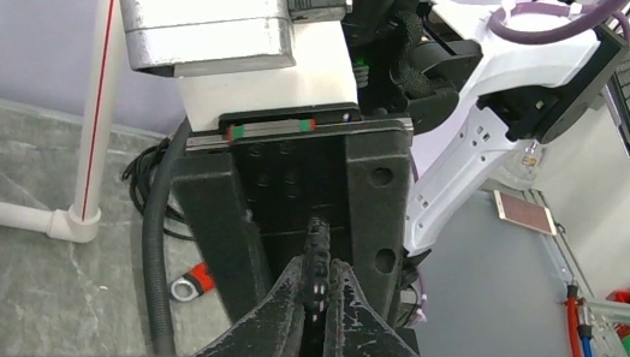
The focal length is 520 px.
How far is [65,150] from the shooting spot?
712 millimetres

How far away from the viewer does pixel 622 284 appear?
6.562 feet

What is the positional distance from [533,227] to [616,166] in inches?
24.18

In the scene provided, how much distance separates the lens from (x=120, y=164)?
73.6 centimetres

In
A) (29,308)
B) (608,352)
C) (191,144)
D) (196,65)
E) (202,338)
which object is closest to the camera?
(196,65)

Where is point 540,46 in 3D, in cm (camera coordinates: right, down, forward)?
(16.6, -9.7, 37.7)

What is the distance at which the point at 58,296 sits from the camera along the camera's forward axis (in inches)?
22.51

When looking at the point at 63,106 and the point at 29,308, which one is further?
the point at 63,106

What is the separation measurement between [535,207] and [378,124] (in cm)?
102.3

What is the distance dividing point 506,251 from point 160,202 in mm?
630

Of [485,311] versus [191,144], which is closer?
[191,144]

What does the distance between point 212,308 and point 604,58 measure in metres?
0.496

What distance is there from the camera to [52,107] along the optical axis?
31.38 inches

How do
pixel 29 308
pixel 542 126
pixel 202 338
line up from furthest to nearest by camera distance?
pixel 202 338 > pixel 29 308 > pixel 542 126

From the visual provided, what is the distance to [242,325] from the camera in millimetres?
94

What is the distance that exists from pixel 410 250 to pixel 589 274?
164.9 cm

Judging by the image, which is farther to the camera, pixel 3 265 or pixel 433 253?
pixel 433 253

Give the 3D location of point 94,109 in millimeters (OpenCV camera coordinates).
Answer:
(-198, -61, 484)

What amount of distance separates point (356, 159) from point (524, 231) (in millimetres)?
955

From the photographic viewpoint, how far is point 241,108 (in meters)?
0.184

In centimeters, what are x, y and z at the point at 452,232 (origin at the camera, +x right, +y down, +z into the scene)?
(25.0, 9.8, 92.4)

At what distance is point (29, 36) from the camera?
28.25 inches

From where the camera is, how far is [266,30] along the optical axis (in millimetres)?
133
